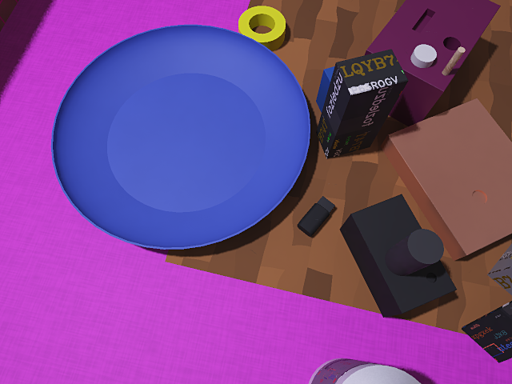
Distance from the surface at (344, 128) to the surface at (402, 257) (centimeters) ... 13.4 centimetres
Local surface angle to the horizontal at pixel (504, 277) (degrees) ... 90°
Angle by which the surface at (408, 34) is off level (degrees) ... 0°
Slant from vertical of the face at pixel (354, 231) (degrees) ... 1°
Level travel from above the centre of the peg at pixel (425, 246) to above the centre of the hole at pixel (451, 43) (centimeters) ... 22.8 centimetres
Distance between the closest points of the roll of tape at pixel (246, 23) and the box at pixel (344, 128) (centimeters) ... 12.5 centimetres
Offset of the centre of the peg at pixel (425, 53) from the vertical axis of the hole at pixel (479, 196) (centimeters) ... 14.0 centimetres
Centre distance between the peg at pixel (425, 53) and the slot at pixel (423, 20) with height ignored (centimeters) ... 5.1 centimetres
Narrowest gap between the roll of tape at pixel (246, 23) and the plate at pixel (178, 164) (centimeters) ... 1.2 centimetres
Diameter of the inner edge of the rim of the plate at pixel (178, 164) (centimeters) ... 26.4 centimetres
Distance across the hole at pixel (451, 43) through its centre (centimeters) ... 1.7 centimetres
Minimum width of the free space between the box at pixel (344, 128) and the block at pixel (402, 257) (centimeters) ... 7.4 centimetres
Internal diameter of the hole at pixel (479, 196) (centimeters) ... 1.5 centimetres
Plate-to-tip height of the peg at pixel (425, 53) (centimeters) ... 0.9 centimetres
